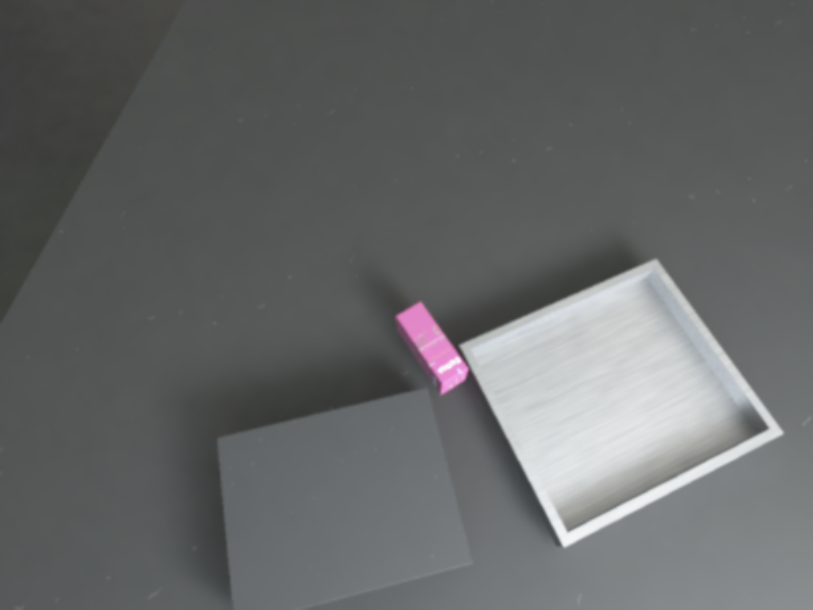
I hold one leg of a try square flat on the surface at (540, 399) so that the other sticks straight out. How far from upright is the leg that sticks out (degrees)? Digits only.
0
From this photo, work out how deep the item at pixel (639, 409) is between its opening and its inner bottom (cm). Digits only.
1.8
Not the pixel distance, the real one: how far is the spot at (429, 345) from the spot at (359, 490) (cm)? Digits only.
13.1
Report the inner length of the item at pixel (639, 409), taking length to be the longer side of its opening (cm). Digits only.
19.2
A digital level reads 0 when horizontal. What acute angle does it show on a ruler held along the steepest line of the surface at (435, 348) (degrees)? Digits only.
0
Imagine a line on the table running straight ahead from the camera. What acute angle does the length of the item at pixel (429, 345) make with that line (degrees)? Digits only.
30
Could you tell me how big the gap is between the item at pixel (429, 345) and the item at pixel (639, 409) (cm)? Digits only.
0.5
